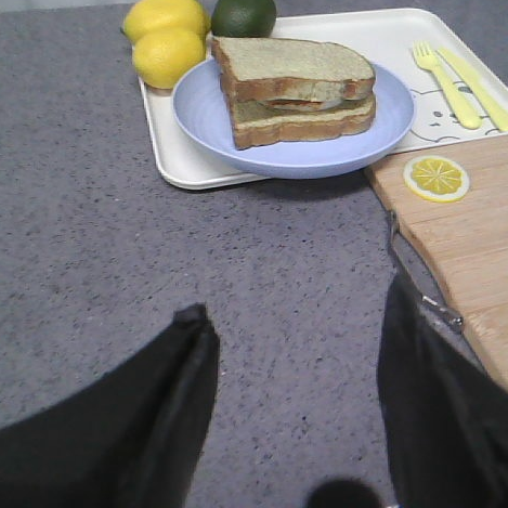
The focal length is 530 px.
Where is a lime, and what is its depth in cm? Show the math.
Position in the image: (244, 10)
Edges: (213, 12), (276, 12)
Size in pixels = 276 - 213 = 63 px
True size ≈ 6.8 cm
Distance from the camera = focal length · true size / size in pixels = 530 · 6.8 / 63 = 57.2 cm
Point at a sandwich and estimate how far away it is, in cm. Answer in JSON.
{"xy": [295, 88], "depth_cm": 44.8}
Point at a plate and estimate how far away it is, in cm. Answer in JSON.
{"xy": [206, 118], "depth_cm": 50.8}
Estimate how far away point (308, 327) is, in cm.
37.2
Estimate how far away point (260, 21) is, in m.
0.573
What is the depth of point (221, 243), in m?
0.419
